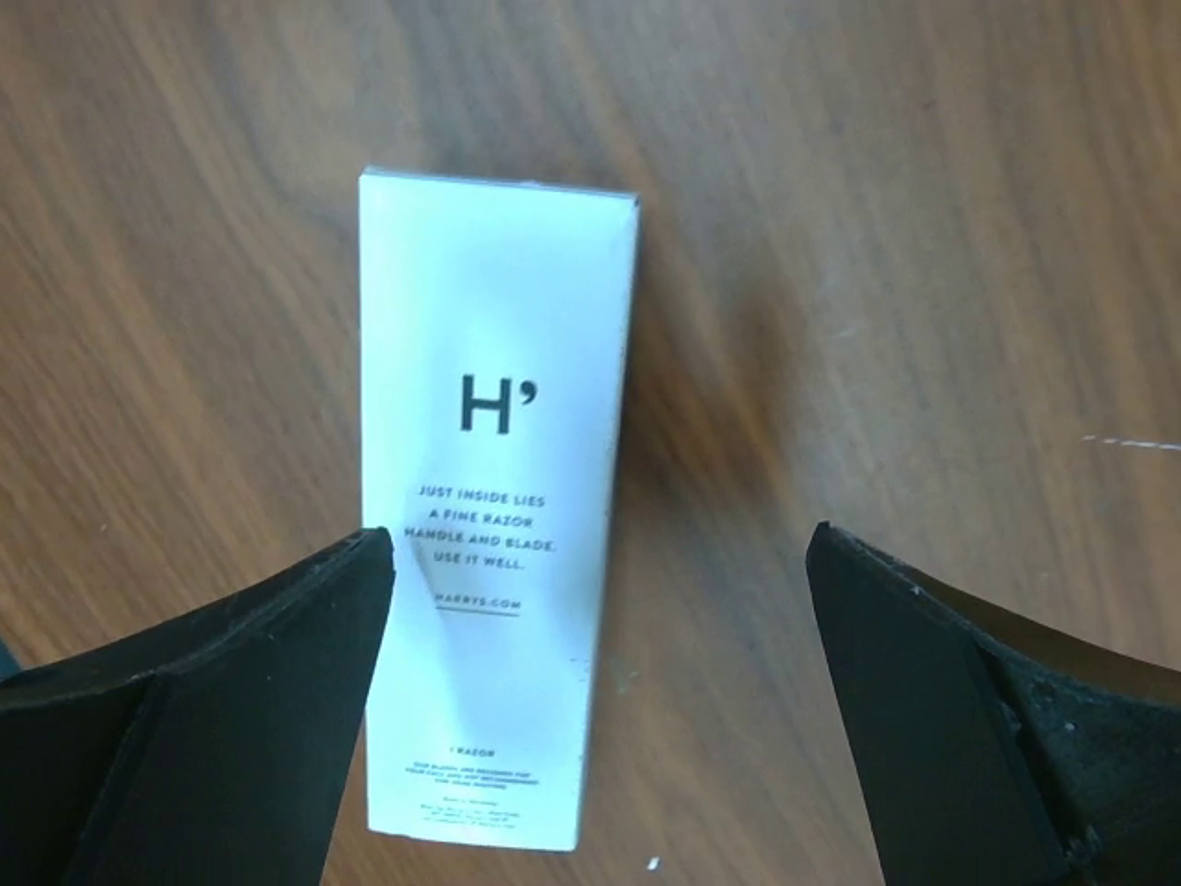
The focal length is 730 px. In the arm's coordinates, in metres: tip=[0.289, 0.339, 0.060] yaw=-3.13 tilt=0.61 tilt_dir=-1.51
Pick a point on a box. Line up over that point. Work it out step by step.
Box: pixel (493, 285)
Spot straight below the gripper: (601, 520)
Gap right in the image: about -0.021 m
Gap up in the image: about 0.051 m
Image right, in the arm's axes = (cos(yaw), sin(yaw)) = (cos(-3.13), sin(-3.13)) = (-1.000, -0.012)
Image up, in the arm's axes = (-sin(yaw), cos(yaw)) = (0.012, -1.000)
Move = gap right * image right + gap up * image up = -0.021 * (-1.000, -0.012) + 0.051 * (0.012, -1.000) = (0.022, -0.051) m
Goal = tip + move = (0.289, 0.339) + (0.022, -0.051) = (0.311, 0.288) m
Length of the move = sqrt(0.022^2 + (-0.051)^2) = 0.056 m
Lined up to begin with (within 0.02 m)? 0.056 >= 0.02, so no
